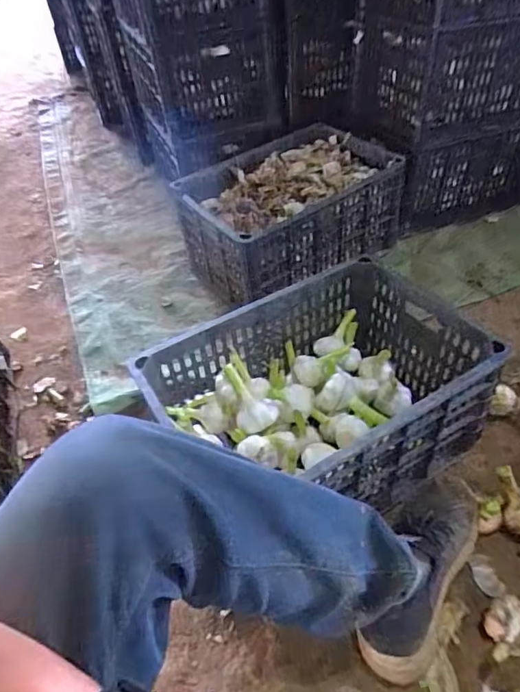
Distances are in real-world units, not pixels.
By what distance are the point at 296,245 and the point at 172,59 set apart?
560mm

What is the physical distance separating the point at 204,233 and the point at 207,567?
793 millimetres

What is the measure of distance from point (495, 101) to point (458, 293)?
18.27 inches

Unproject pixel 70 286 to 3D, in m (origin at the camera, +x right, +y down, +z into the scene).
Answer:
(-0.482, -0.152, 1.214)

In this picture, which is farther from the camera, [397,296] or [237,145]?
[237,145]

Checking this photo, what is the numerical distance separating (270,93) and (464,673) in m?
1.259

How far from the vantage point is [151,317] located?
1106 millimetres

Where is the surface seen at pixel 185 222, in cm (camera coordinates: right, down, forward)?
(-17.2, -28.3, 109.2)

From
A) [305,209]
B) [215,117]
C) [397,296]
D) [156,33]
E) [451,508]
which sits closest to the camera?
[451,508]

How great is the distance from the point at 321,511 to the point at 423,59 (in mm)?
1017

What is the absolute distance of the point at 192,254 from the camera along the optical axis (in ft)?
3.797

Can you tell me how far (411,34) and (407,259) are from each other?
0.493m

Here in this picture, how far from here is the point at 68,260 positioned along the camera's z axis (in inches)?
51.33

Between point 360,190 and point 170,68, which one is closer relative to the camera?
point 360,190

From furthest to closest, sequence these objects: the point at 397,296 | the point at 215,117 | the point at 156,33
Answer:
the point at 215,117
the point at 156,33
the point at 397,296

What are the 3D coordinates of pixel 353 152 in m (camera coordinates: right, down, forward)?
(0.230, -0.474, 1.166)

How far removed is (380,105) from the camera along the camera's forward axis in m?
1.155

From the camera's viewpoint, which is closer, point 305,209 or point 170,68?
point 305,209

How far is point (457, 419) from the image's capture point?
70.1 centimetres

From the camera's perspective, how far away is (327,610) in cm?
49.6

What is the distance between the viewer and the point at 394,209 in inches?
44.29

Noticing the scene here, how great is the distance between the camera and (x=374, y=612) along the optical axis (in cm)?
50.8

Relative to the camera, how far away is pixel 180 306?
111.6 cm
